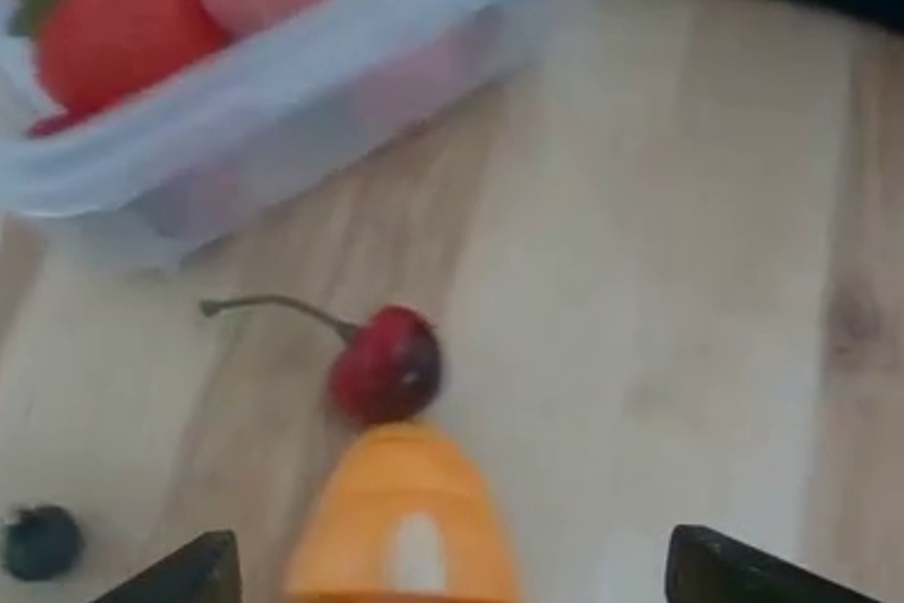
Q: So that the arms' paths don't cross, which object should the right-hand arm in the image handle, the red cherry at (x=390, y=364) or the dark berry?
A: The red cherry.
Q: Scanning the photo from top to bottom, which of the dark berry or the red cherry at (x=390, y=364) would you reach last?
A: The dark berry.
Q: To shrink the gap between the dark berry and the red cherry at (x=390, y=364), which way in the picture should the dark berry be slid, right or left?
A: Right.
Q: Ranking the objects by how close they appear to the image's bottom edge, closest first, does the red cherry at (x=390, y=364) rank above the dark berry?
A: No.
